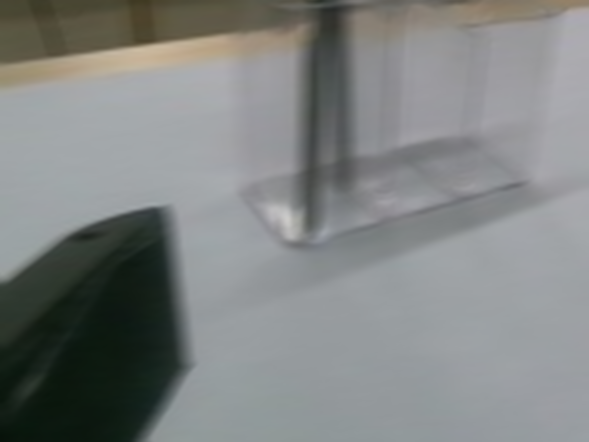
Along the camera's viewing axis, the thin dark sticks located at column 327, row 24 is 24.8 cm out.
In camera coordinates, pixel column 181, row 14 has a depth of 158.7 cm.
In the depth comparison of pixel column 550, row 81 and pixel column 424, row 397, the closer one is pixel column 424, row 397.
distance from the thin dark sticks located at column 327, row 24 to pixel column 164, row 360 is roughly 17.9 cm
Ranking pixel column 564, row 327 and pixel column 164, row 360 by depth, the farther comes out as pixel column 564, row 327.
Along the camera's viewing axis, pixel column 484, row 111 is 29.8 cm out.
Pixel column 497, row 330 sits 25.2 cm from the camera.
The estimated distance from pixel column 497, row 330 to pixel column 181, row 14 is 145.1 cm.
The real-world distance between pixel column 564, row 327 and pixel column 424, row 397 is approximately 6.4 cm.
